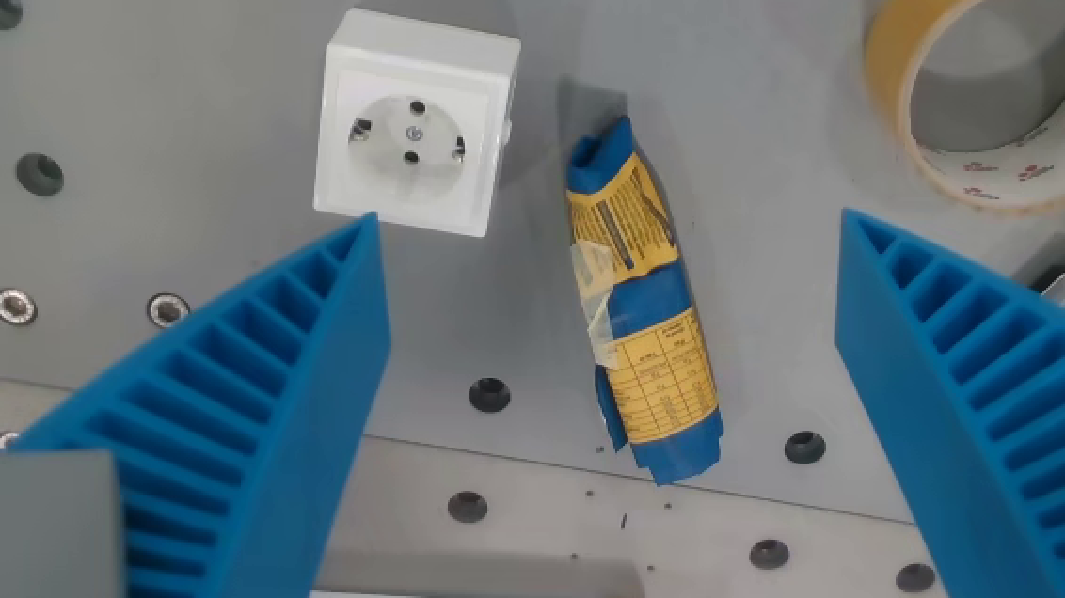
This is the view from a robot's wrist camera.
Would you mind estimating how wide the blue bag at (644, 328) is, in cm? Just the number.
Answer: 4.2
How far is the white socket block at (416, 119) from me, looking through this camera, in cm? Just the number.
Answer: 39.8
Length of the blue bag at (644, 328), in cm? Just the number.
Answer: 15.0
